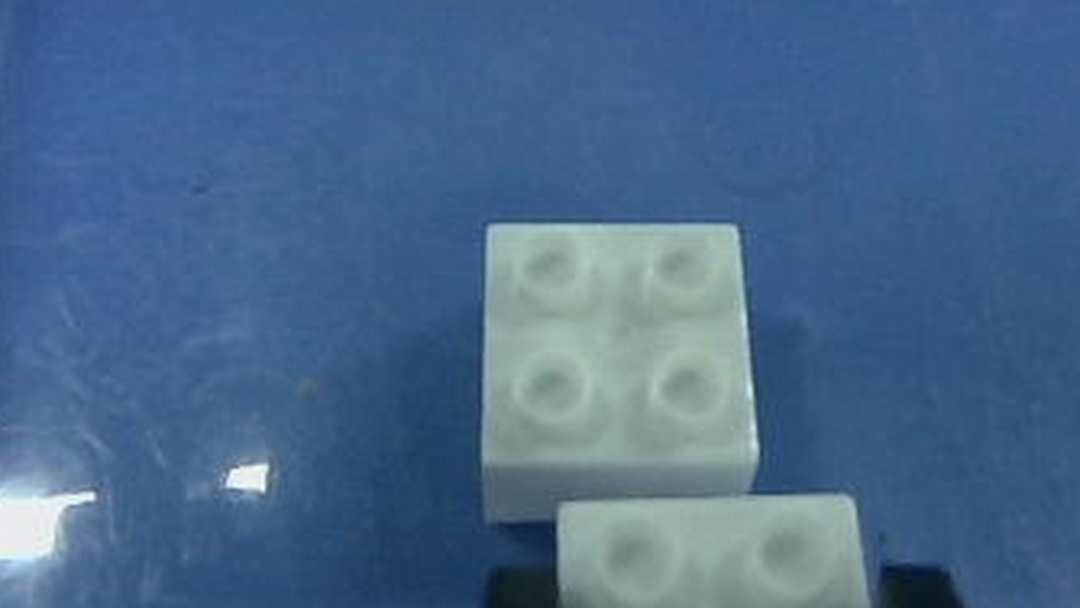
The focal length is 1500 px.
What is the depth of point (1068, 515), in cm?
19.3
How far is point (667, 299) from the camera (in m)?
0.185
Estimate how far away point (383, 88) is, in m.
0.226
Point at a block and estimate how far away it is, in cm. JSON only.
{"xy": [619, 354], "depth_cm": 18.1}
